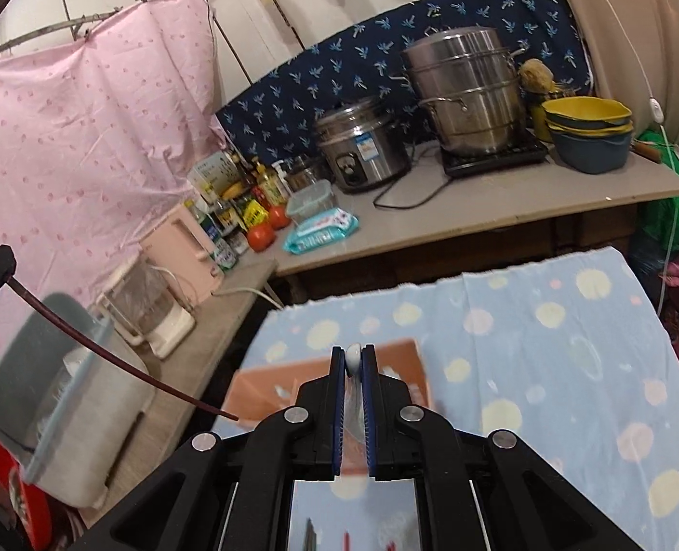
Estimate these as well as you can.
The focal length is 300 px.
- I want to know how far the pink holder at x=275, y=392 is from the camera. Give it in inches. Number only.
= 11.8
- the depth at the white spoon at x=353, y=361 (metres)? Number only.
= 0.117
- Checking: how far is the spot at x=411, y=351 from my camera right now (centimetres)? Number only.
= 23.8
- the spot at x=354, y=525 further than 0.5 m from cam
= no
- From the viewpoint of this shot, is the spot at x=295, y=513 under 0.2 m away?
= no
